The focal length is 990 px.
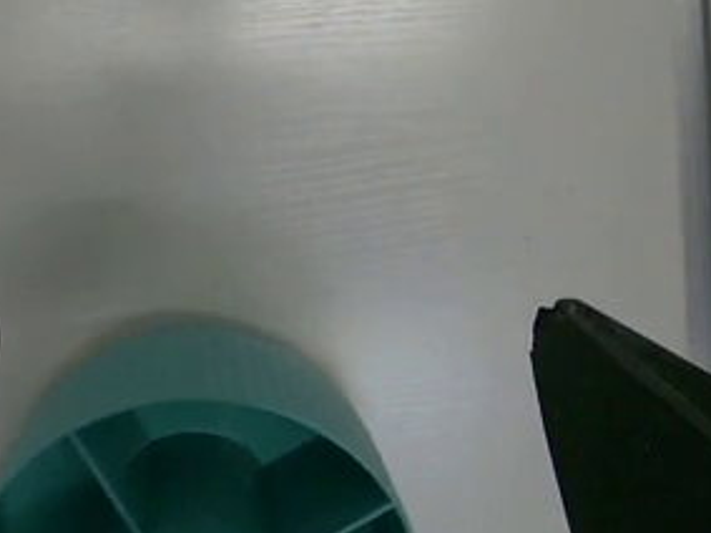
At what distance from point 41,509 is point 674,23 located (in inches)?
12.14

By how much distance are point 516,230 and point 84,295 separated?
0.173m

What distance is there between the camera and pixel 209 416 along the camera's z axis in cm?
37.8

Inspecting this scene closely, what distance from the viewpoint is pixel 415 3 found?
0.372 meters

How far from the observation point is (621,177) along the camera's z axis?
0.405 metres

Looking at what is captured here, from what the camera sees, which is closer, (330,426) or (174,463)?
(330,426)

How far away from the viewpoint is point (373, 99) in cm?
37.9

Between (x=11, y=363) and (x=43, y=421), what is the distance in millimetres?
69

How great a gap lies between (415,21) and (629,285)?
0.141 meters

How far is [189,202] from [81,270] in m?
0.049

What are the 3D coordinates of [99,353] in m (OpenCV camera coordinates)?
(-0.095, 0.032, 0.366)

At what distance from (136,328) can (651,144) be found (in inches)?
8.57

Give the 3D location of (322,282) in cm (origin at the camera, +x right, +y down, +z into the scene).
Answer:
(-1.3, 0.6, 39.5)

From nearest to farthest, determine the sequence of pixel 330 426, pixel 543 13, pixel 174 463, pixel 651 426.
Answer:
1. pixel 651 426
2. pixel 330 426
3. pixel 174 463
4. pixel 543 13

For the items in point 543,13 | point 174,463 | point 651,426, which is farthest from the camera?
point 543,13

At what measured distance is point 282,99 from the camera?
373mm

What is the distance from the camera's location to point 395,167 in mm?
388

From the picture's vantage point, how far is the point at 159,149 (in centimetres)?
37.0

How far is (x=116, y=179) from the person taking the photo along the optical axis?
1.216 ft

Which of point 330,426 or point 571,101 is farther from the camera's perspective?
point 571,101

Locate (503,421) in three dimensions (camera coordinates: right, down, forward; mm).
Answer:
(61, 63, 424)

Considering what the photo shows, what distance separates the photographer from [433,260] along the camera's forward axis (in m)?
0.400

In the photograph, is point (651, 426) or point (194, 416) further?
point (194, 416)
